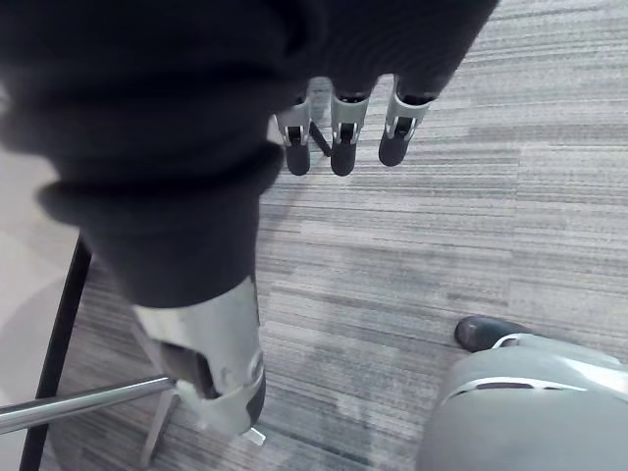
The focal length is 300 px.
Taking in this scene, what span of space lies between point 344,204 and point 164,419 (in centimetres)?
61.0

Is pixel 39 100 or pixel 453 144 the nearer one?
pixel 39 100

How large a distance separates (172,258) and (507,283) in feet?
1.917

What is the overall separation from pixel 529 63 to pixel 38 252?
1.233 meters

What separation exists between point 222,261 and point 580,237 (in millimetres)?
628

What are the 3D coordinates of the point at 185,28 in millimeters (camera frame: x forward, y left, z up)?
(28, 11, 21)

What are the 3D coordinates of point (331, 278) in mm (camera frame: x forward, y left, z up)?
(628, -54, -66)

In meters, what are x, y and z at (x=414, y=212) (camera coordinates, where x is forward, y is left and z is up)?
(0.597, -0.220, 0.070)

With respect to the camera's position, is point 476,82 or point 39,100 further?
point 476,82

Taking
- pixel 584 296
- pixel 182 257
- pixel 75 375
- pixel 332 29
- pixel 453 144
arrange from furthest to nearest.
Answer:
1. pixel 75 375
2. pixel 453 144
3. pixel 584 296
4. pixel 182 257
5. pixel 332 29

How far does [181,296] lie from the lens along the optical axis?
7.3cm

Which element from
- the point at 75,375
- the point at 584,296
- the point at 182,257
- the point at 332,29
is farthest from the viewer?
the point at 75,375

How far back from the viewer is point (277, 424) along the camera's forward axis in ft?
1.954

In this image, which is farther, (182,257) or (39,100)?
(182,257)

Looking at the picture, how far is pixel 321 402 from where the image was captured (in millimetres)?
573

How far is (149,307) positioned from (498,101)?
728 millimetres

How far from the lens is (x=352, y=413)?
1.797 feet

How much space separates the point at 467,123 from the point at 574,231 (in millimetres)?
277

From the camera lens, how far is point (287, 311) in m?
0.648

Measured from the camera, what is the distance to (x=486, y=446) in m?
0.177

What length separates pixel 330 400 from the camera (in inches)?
22.36

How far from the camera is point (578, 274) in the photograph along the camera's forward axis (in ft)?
1.553

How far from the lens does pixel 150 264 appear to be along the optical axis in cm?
6.5
